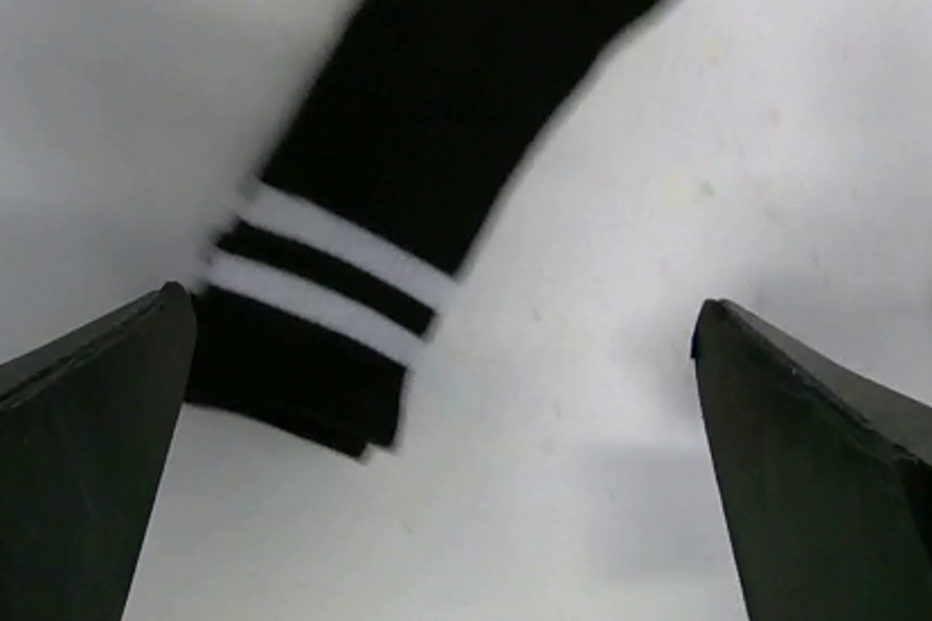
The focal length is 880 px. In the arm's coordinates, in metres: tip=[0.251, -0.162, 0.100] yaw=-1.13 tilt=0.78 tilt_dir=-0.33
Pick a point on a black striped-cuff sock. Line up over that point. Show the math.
Black striped-cuff sock: at (316, 311)
Going straight down, the gripper lands at: (247, 176)
Gap right in the picture: about 0.016 m
Gap up in the picture: about -0.042 m
Picture right, in the arm's axes = (cos(yaw), sin(yaw)) = (cos(-1.13), sin(-1.13)) = (0.427, -0.904)
Picture up, in the arm's axes = (-sin(yaw), cos(yaw)) = (0.904, 0.427)
Move = gap right * picture right + gap up * picture up = 0.016 * (0.427, -0.904) + (-0.042) * (0.904, 0.427) = (-0.031, -0.032) m
New position = tip + move = (0.251, -0.162) + (-0.031, -0.032) = (0.220, -0.194) m
Length of the move = sqrt((-0.031)^2 + (-0.032)^2) = 0.045 m
Lined up already (within 0.02 m)? 0.045 >= 0.02, so no
